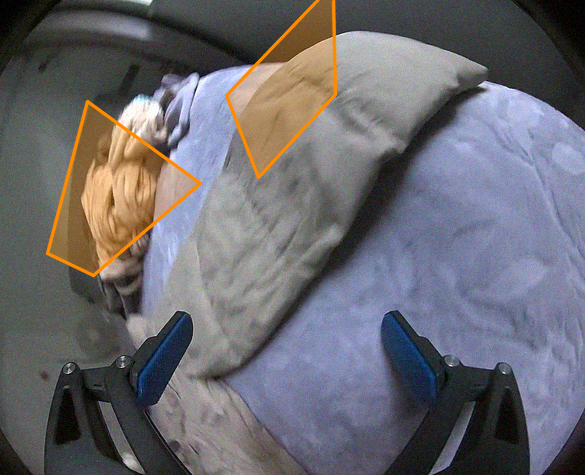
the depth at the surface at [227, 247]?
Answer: Approx. 20.5 cm
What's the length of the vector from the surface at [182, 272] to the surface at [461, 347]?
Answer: Approx. 29.7 cm
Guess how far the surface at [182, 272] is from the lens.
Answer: Approx. 26.9 cm
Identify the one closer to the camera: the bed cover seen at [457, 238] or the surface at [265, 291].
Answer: The bed cover seen at [457, 238]
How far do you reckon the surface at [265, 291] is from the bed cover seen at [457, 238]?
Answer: Approx. 13.8 cm
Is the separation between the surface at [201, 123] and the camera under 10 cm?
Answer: No
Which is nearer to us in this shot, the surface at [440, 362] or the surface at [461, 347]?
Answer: The surface at [440, 362]
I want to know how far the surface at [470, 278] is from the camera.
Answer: Approx. 9.4 cm
